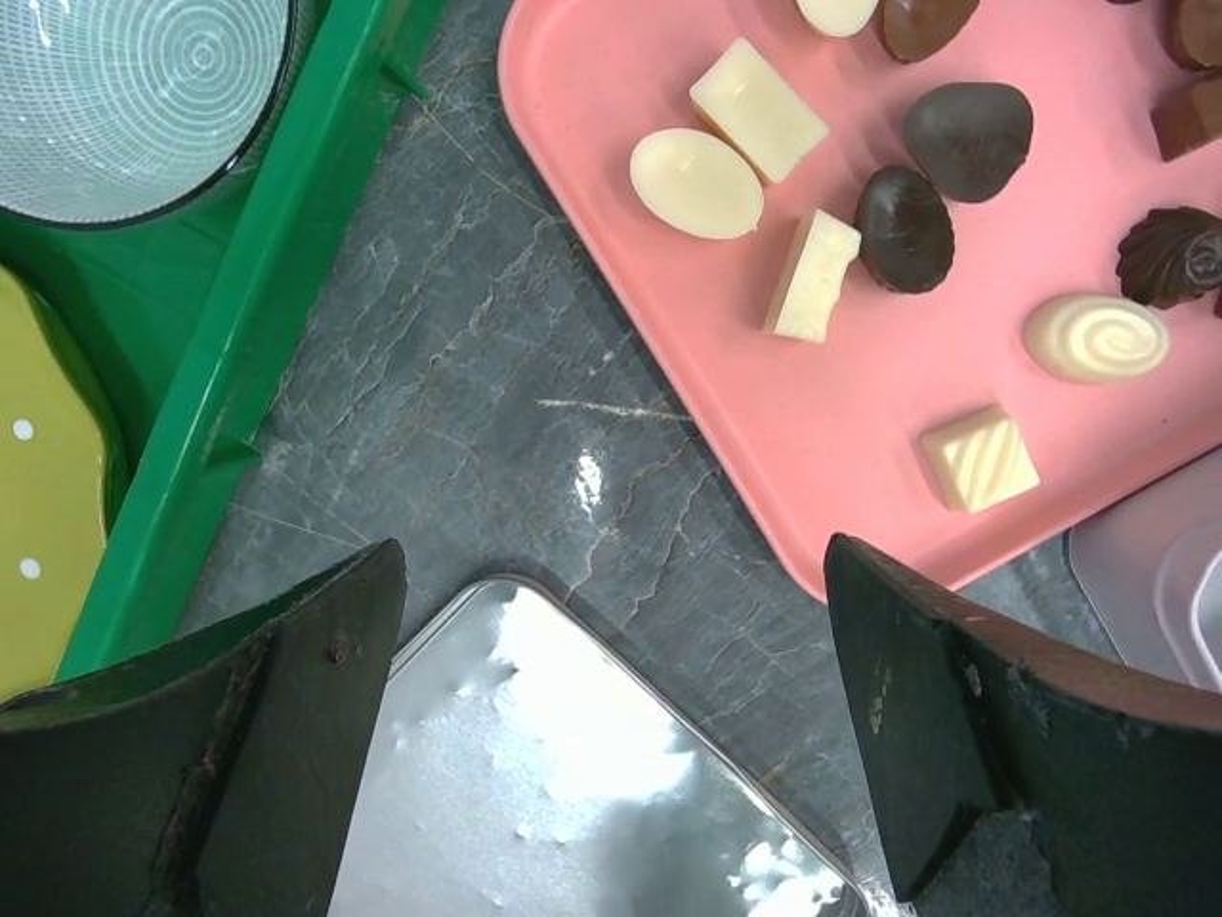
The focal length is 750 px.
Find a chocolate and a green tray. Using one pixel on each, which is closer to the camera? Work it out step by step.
Chocolate: pixel (905, 228), depth: about 20.9 cm
Green tray: pixel (184, 306), depth: about 24.4 cm
Compare the depths: 20.9 < 24.4
Answer: chocolate
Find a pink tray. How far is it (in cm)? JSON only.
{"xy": [812, 425], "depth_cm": 23.6}
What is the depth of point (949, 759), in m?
0.09
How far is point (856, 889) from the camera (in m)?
0.26
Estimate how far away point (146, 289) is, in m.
0.24
